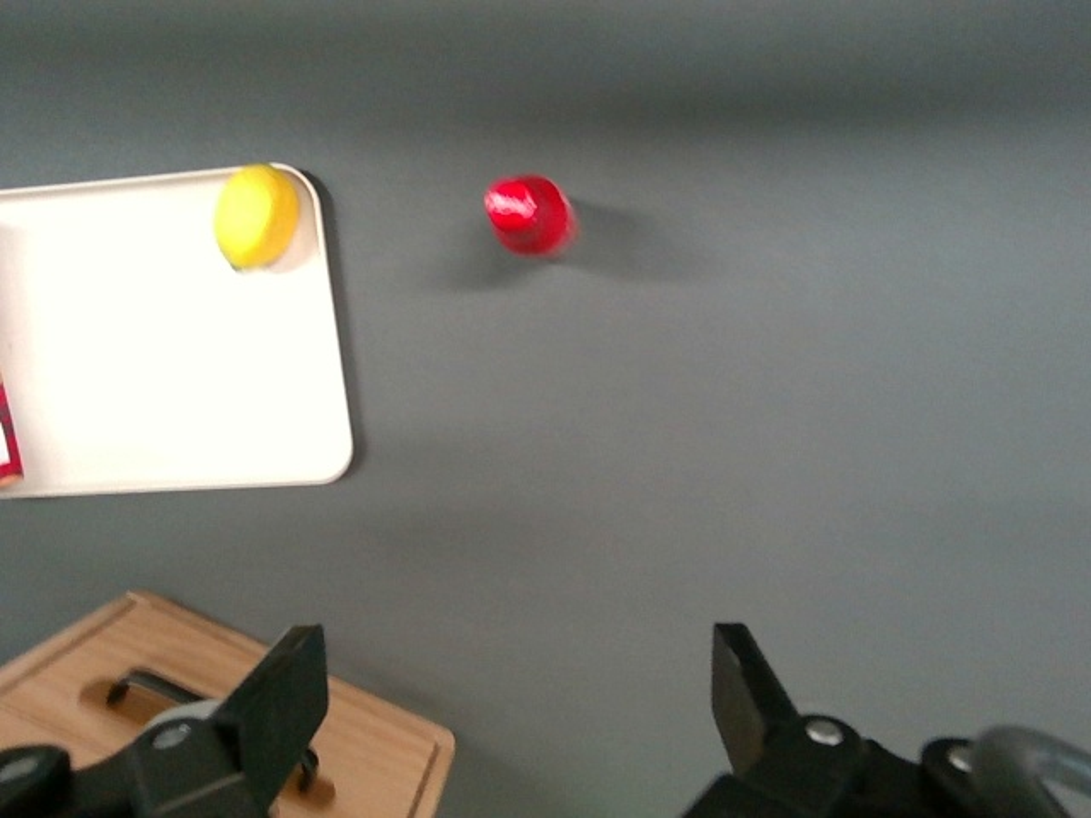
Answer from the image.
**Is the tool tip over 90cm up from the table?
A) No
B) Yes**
A) No

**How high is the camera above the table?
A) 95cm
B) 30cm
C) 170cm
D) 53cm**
D) 53cm

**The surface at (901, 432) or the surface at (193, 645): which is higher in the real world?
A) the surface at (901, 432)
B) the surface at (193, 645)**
B) the surface at (193, 645)

